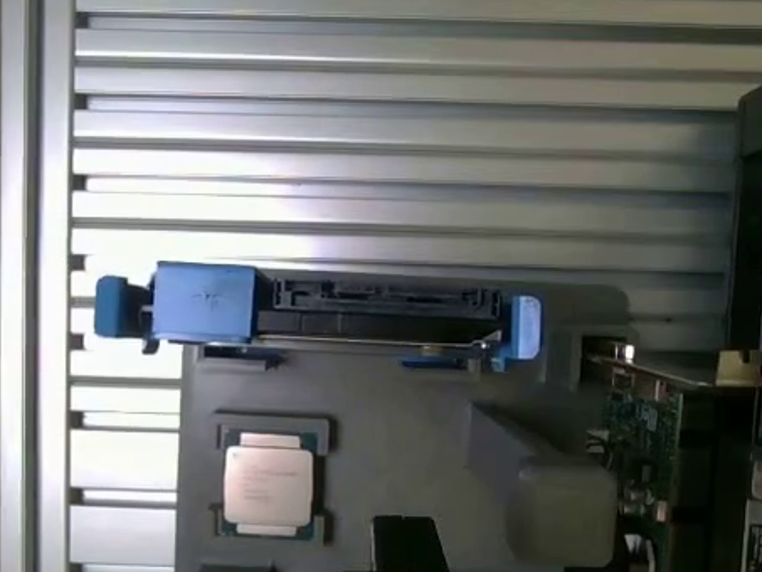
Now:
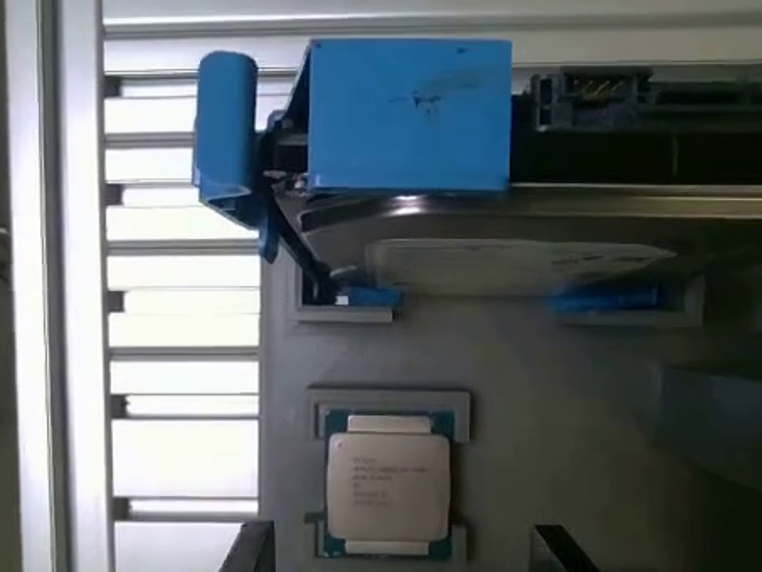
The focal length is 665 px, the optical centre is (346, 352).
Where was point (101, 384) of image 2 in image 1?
[63, 403]
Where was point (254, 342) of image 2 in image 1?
[179, 376]
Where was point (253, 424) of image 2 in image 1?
[176, 436]
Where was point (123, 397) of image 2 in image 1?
[81, 413]
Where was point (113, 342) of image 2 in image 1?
[74, 372]
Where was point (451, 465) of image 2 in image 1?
[315, 471]
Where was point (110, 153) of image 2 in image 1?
[76, 232]
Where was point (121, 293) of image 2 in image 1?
[81, 335]
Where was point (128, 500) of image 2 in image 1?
[82, 490]
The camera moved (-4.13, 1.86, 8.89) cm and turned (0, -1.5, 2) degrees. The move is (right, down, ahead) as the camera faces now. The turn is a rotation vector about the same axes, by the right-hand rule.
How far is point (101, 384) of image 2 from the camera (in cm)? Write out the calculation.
Match in image 1: (63, 403)
Lens distortion: small
With the camera's turn undone = (63, 403) rotated by (0, 1.5, -2) degrees = (85, 412)
Shift in y = 412 − 384 = 28 px
Pixels from centre = 412 − 352 = 60 px
Depth = (focal length × move down − pixels from centre × move ahead) / shift = (665 × 1.86 − 60 × 8.89) / 28 = (1236.9 − 533.4) / 28 = 703.5 / 28 = 25.1 cm
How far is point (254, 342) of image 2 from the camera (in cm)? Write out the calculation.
Match in image 1: (179, 376)
Lens distortion: small
With the camera's turn undone = (179, 376) rotated by (0, 1.5, -2) degrees = (198, 381)
Shift in x = 198 − 254 = -56 px
Pixels from centre = 198 − 346 = -148 px
Depth = (focal length × move right − pixels from centre × move ahead) / shift = (665 × (-4.13) − (-148) × 8.89) / (-56) = (-2746.45 − (-1315.72)) / (-56) = -1430.73 / (-56) = 25.5 cm
